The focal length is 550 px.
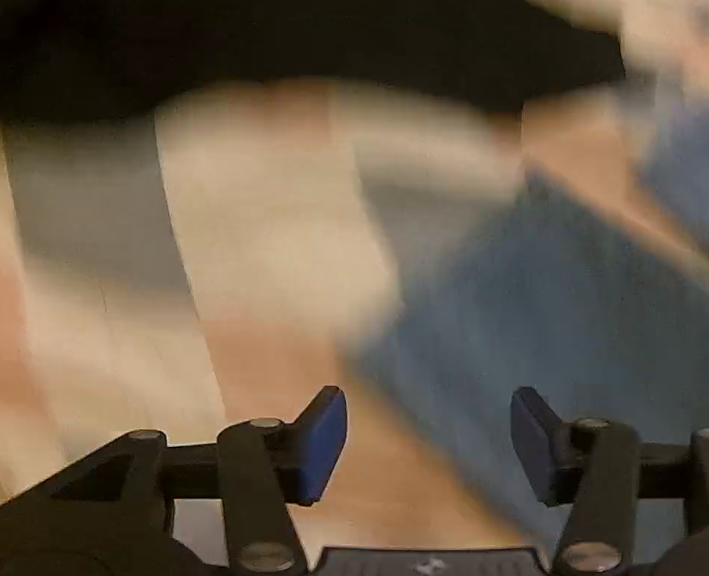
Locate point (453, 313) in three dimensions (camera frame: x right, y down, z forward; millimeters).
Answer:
(54, 14, 301)

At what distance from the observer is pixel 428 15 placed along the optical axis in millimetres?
393

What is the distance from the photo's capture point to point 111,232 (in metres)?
0.313

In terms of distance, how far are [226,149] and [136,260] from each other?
0.088 m

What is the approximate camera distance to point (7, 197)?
311 millimetres

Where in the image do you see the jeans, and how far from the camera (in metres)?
(591, 310), 0.304 metres

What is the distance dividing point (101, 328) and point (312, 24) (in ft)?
0.834

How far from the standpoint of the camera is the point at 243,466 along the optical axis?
8.8 cm

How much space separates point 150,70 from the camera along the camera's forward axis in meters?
0.342

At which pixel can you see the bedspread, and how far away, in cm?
[264,236], 31.7 cm

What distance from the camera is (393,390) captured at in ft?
0.916

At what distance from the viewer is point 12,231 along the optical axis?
30.6cm

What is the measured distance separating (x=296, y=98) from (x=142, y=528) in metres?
0.330

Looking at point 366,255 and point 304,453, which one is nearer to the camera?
point 304,453

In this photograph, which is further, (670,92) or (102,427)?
(670,92)

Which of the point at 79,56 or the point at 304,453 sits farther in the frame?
the point at 79,56

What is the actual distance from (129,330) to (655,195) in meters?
0.363

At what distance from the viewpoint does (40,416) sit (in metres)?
0.272

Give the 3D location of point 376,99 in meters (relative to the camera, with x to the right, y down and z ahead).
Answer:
(0.013, -0.129, 0.366)
